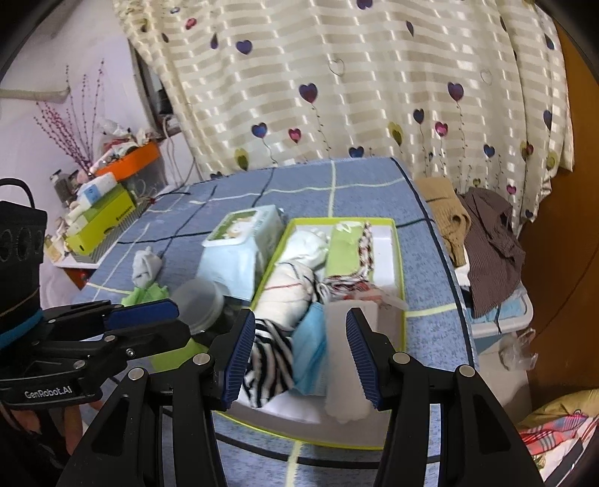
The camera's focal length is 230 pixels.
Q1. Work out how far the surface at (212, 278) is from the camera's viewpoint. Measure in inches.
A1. 10.6 inches.

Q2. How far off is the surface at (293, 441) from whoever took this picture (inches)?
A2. 6.0 inches.

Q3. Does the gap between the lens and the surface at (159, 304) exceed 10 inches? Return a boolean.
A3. False

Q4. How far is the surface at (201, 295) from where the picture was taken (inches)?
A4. 9.2 inches.

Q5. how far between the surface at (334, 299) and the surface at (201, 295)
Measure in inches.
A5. 5.6 inches.

